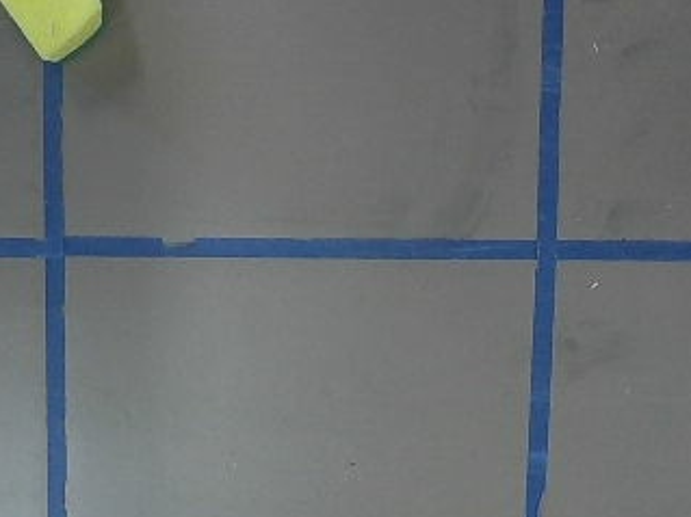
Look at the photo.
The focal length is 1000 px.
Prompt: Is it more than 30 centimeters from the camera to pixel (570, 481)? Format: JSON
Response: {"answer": true}

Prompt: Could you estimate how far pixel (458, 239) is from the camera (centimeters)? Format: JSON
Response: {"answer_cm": 50.1}

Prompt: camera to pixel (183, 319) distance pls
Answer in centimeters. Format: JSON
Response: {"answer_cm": 50.2}

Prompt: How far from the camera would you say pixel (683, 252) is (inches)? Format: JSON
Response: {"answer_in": 19.7}

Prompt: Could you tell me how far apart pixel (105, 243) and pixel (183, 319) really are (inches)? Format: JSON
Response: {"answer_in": 2.1}

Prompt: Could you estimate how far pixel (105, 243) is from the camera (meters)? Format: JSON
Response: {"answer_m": 0.501}

